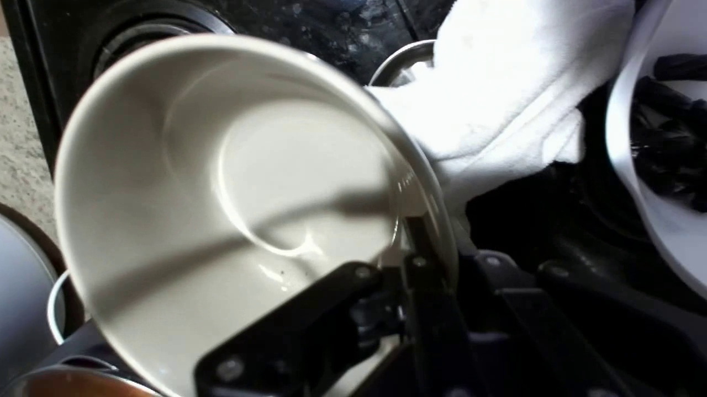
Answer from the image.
How far away does the spot at pixel (331,237) sit from the point where this was shot?
(A) 12 cm (B) 21 cm
Answer:
B
The white cloth at (508,83) vs the spot at pixel (683,304), which is nearer the lens?
(A) the spot at pixel (683,304) (B) the white cloth at (508,83)
Answer:
B
The white cloth at (508,83) and the spot at pixel (184,366): distance?
(A) 50 cm (B) 6 cm (C) 25 cm (D) 13 cm
Answer:
C
What is the depth value of the spot at pixel (420,121)?
(A) 4 cm (B) 15 cm (C) 7 cm (D) 28 cm
Answer:
D
20 cm: is the spot at pixel (641,310) farther than that from the camera?
(A) Yes (B) No
Answer:
B
Please compare the spot at pixel (184,366) and the spot at pixel (661,244) and say which is nearer to the camera.
(A) the spot at pixel (184,366) (B) the spot at pixel (661,244)
Answer:
A
